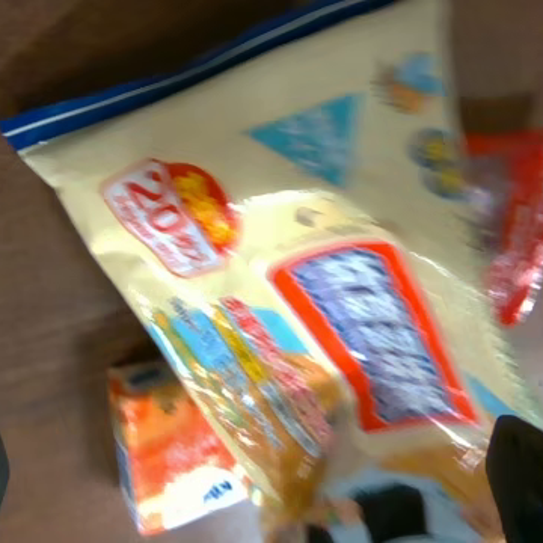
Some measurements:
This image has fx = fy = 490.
<question>How far is the packet at <180, 474> from where the fingertips are in cm?</question>
<answer>12.4</answer>
